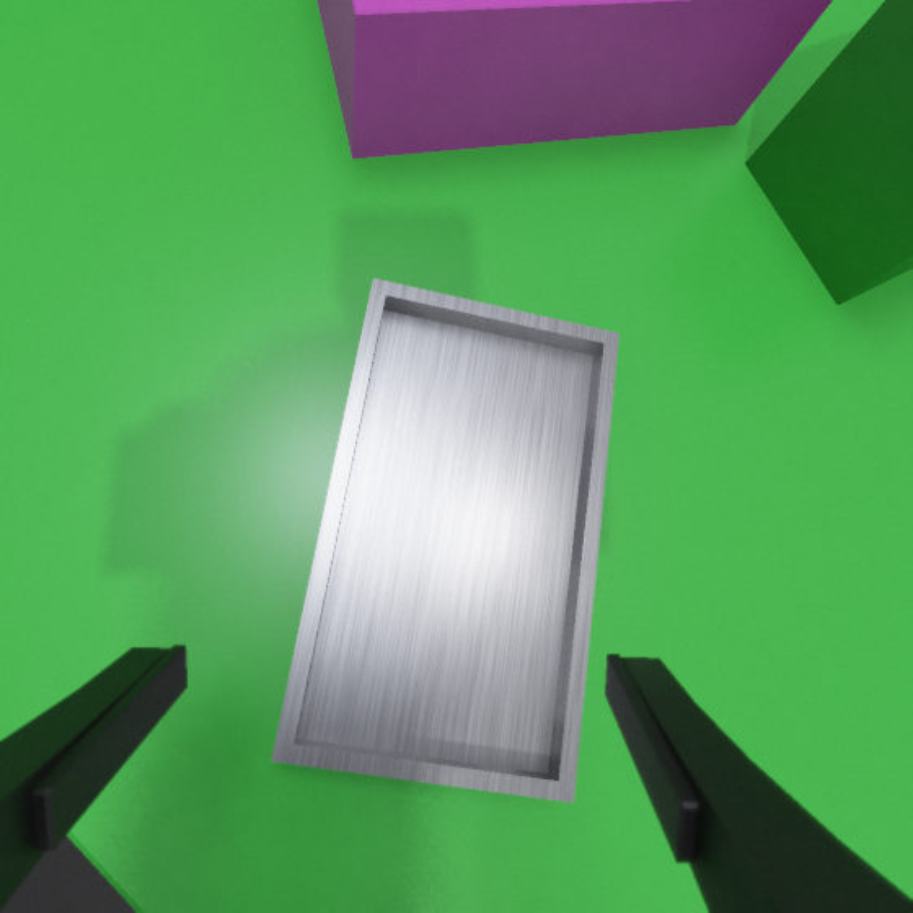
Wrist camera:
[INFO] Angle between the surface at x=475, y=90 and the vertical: 0°
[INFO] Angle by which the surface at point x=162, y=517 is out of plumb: 90°
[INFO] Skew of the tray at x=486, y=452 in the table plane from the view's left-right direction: 81°
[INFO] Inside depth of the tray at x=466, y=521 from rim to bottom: 0.9 cm
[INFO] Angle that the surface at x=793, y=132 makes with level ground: 90°
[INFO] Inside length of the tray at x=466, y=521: 12.4 cm
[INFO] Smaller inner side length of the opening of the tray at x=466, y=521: 6.8 cm
